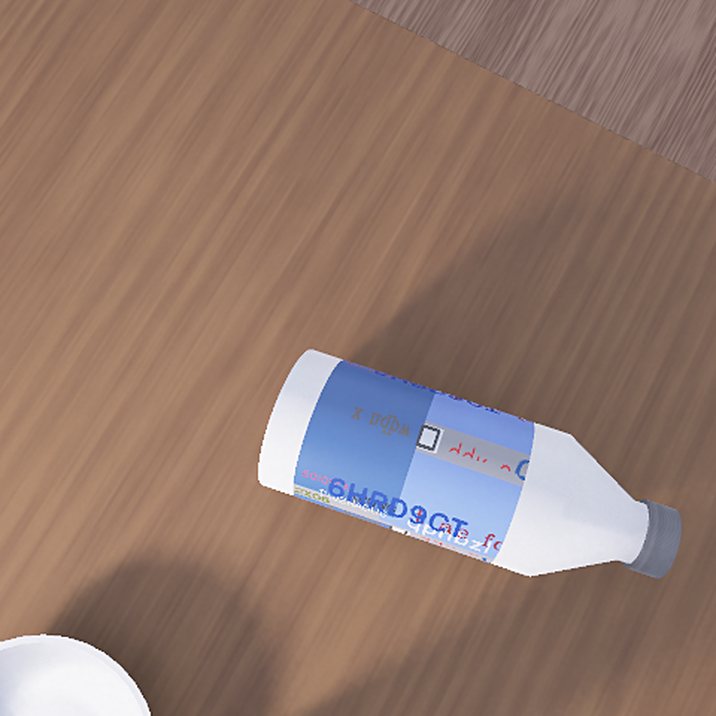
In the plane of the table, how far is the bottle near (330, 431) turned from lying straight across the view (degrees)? About 19 degrees.
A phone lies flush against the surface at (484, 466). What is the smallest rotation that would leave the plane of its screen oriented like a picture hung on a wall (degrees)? About 80 degrees.
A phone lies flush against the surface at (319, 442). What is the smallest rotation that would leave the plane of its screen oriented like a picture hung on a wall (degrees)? About 79 degrees.
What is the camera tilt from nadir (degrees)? About 11 degrees.
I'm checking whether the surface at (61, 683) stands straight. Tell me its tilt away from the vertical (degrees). About 82 degrees.
